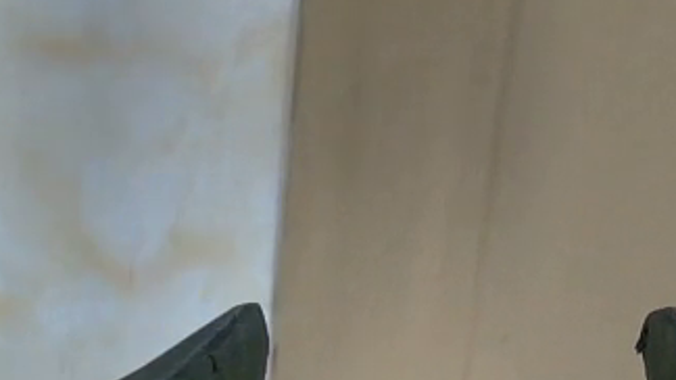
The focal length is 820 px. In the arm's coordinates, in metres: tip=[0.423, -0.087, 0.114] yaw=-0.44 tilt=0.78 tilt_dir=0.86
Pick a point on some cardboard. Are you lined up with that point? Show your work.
Cardboard: at (562, 130)
Where the gripper would land, going straight down: (390, 252)
Error right in the picture ≈ 0.051 m
Error up in the picture ≈ 0.034 m
Picture right, in the arm's axes = (cos(yaw), sin(yaw)) = (cos(-0.44), sin(-0.44)) = (0.905, -0.426)
Picture up, in the arm's axes = (-sin(yaw), cos(yaw)) = (0.426, 0.905)
Move = error right × picture right + error up × picture up = 0.051 × (0.905, -0.426) + 0.034 × (0.426, 0.905) = (0.061, 0.009) m
New position = tip + move = (0.423, -0.087) + (0.061, 0.009) = (0.484, -0.078) m
Length of the move = √(0.061² + 0.009²) = 0.062 m
Lined up (within 0.02 m)? 0.062 ≥ 0.02, so no
